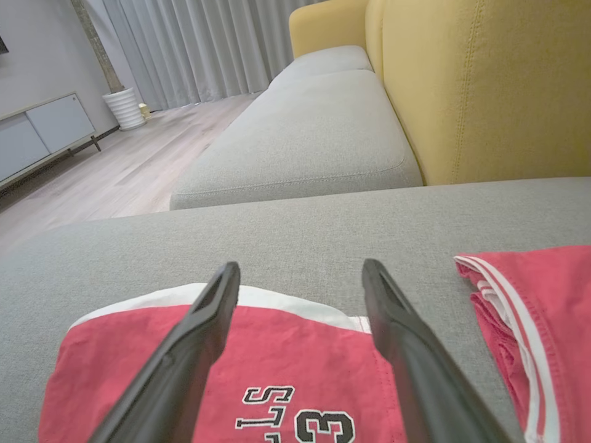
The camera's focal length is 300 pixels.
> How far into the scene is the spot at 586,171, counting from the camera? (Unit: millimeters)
470 mm or so.
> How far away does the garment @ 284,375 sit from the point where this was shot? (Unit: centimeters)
About 17 cm.
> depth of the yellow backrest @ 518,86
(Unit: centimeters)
It's about 43 cm away.
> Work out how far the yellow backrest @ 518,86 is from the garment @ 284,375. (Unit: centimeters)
It comes to 50 cm.
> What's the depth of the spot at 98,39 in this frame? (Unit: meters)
Maybe 3.01 m.
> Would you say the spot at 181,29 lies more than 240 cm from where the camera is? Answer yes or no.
yes
